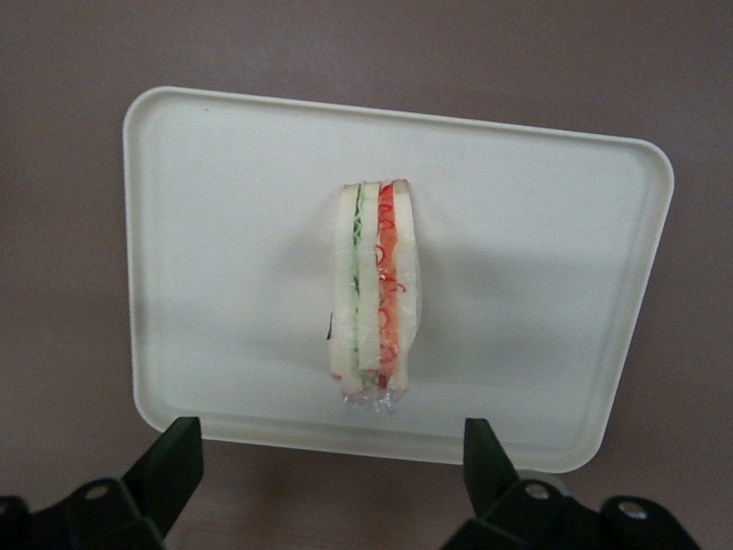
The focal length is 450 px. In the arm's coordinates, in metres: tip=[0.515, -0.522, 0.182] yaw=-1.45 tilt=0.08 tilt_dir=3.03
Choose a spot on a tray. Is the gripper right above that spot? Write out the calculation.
Tray: pixel (538, 222)
Going straight down, the gripper lands at: (351, 328)
Error right in the picture ≈ 0.132 m
Error up in the picture ≈ 0.052 m
Picture right, in the arm's axes = (cos(yaw), sin(yaw)) = (cos(-1.45), sin(-1.45)) = (0.121, -0.993)
Picture up, in the arm's axes = (-sin(yaw), cos(yaw)) = (0.993, 0.121)
Move = error right × picture right + error up × picture up = 0.132 × (0.121, -0.993) + 0.052 × (0.993, 0.121) = (0.068, -0.125) m
Goal = tip + move = (0.515, -0.522) + (0.068, -0.125) = (0.583, -0.647) m
Distance to move = √(0.068² + (-0.125)²) = 0.142 m
Lined up (within 0.02 m)? 0.142 ≥ 0.02, so no
